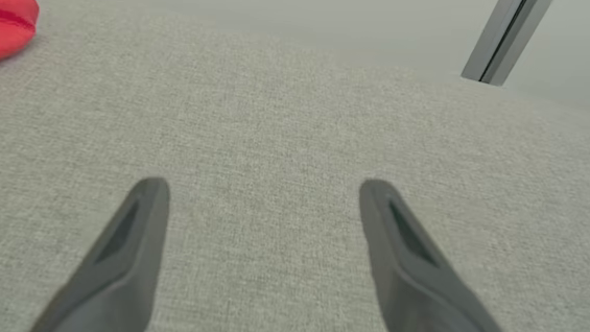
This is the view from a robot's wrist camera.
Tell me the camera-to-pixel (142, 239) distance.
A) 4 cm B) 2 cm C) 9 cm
C
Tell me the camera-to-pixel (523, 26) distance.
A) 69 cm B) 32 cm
A
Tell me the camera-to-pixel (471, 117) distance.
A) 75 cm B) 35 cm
B
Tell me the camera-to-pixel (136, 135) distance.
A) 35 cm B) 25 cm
B
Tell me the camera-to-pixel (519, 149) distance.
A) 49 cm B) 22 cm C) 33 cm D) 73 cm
C
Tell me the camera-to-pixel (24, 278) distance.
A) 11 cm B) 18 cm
B
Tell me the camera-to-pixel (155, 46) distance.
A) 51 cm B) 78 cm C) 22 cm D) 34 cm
D
